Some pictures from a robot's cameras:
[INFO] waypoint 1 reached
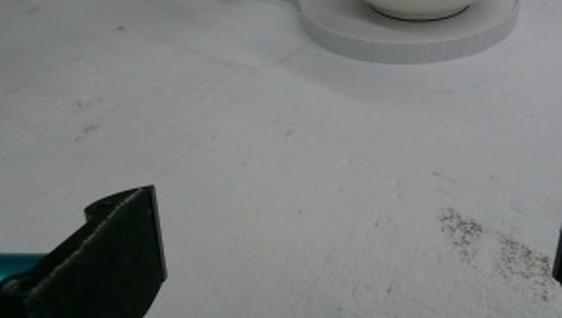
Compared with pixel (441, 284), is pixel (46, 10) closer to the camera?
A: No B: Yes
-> A
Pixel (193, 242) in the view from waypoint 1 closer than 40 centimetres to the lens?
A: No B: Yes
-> B
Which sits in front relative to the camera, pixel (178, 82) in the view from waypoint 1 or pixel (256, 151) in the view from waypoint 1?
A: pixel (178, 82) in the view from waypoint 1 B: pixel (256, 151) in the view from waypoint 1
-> B
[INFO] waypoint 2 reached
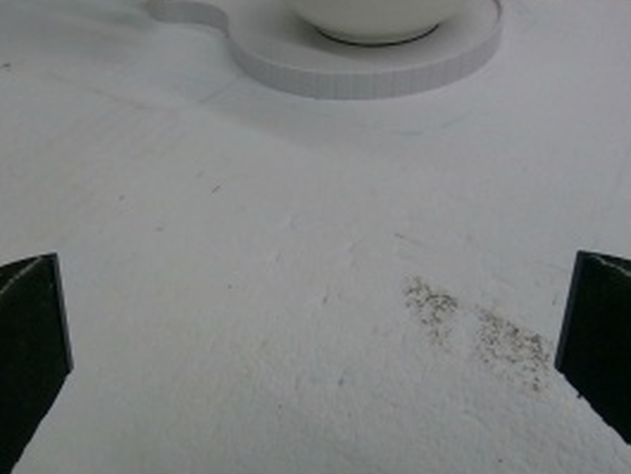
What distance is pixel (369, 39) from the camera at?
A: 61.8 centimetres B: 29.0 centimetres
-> B
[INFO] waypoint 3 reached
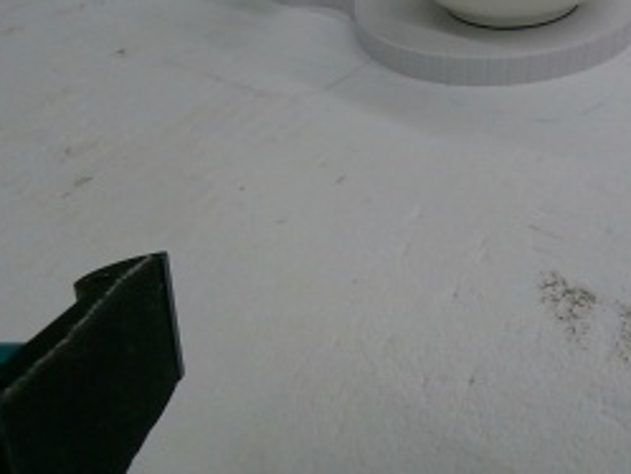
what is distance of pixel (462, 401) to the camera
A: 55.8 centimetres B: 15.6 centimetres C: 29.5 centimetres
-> B
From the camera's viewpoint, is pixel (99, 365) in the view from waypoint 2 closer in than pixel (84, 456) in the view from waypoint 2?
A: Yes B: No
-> B
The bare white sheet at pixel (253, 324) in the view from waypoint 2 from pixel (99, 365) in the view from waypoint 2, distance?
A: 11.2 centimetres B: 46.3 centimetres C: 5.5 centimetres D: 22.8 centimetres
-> C
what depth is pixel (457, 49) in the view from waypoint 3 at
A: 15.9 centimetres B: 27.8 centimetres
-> B
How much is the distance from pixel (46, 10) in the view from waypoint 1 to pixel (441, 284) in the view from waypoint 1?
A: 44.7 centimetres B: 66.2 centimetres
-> A
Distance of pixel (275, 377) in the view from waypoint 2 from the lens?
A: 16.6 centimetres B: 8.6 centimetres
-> A
